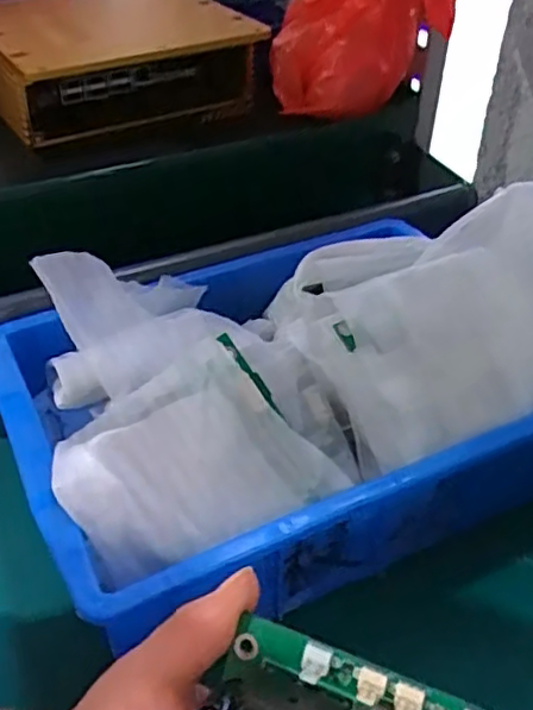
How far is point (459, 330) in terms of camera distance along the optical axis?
344 millimetres

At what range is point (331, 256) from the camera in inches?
15.98

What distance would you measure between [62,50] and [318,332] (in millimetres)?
264

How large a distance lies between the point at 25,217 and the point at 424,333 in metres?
0.311

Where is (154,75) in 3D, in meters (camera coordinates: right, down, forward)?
(-0.077, -0.193, 0.483)

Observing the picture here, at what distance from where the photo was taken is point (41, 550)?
396 millimetres

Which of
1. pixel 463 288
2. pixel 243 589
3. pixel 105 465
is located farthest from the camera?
pixel 463 288

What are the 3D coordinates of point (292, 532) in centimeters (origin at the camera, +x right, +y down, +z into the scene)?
(1.1, 7.5, 31.0)

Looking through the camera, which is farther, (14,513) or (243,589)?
(14,513)

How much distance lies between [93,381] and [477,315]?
187mm

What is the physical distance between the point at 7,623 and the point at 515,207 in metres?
0.350

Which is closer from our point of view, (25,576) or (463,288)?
(463,288)

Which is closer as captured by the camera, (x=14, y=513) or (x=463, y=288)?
(x=463, y=288)

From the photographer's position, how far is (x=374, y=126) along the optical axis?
1.802 feet

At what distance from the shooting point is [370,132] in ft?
1.819

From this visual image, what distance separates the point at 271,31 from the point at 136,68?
0.115 meters

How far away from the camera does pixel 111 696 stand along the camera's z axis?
0.238 meters

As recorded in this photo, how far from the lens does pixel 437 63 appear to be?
0.555 meters

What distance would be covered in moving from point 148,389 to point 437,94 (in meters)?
0.382

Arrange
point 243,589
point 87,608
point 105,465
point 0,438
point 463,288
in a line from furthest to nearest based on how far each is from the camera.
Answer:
point 0,438, point 463,288, point 105,465, point 87,608, point 243,589

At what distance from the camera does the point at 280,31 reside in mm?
523

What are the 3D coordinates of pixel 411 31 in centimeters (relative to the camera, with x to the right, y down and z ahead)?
(10.5, -23.4, 51.3)

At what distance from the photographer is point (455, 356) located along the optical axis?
1.135ft
